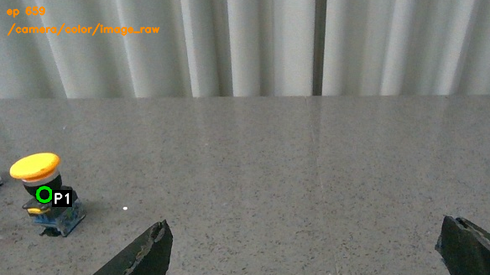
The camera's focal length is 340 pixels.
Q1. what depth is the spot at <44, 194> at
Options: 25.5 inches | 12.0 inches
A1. 12.0 inches

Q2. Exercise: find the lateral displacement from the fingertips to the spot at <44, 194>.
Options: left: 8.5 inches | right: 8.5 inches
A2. left: 8.5 inches

